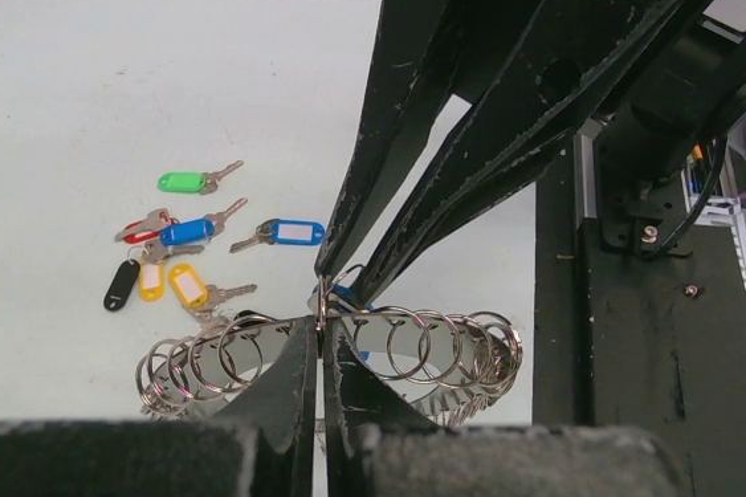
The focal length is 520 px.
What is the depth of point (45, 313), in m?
0.441
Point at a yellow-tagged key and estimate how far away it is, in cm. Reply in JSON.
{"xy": [184, 280], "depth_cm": 44.3}
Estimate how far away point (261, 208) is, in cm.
48.1
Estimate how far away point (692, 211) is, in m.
0.414
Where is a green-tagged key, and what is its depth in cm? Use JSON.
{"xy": [176, 180], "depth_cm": 50.0}
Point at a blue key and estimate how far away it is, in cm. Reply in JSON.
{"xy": [196, 229], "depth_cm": 46.3}
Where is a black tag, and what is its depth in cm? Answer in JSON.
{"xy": [119, 289], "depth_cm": 44.1}
